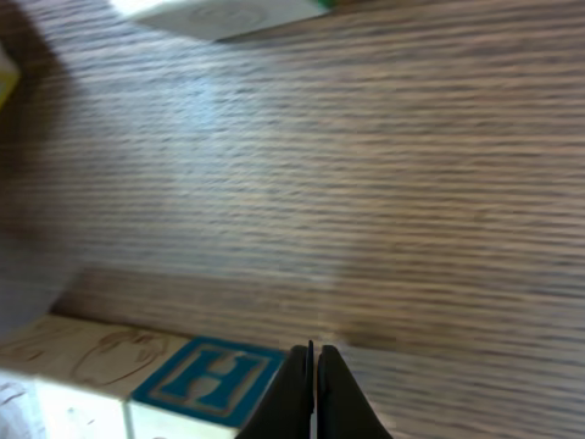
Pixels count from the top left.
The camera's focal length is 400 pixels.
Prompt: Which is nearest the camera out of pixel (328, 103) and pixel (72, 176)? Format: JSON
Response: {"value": "pixel (328, 103)"}

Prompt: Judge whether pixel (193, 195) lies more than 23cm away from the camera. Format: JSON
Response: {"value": false}

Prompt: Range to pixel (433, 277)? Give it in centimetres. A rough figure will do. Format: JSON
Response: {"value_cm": 9}

